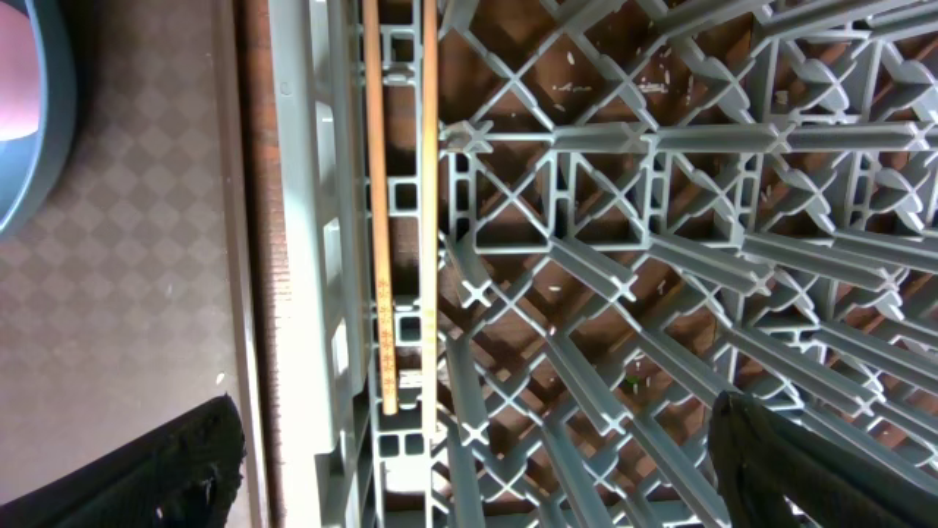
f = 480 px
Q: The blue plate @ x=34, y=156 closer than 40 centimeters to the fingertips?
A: yep
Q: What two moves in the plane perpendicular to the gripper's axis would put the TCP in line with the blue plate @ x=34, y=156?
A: 16.1 centimeters to the left and 3.4 centimeters up
